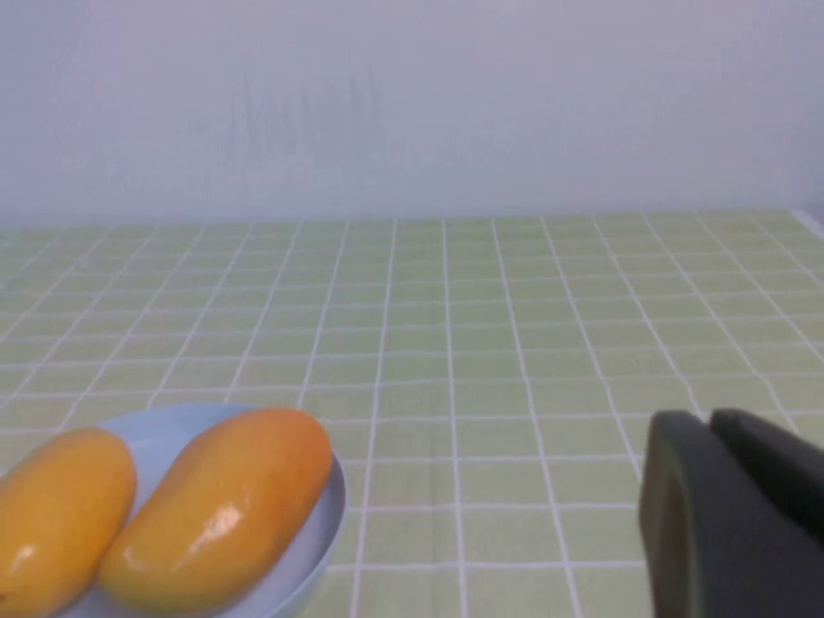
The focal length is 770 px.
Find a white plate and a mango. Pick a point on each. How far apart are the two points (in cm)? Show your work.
White plate: pixel (156, 434), depth ≈ 43.6 cm
Mango: pixel (241, 488), depth ≈ 32.7 cm
Gap in the image plane ≈ 7.0 cm
Depth gap = 43.6 − 32.7 = 10.9 cm
Distance = √(gap in the image plane² + depth gap²) = √(7.0² + 10.9²) = 13.0 cm
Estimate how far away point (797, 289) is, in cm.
59.9
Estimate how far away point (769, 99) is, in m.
0.69
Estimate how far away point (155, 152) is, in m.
0.73
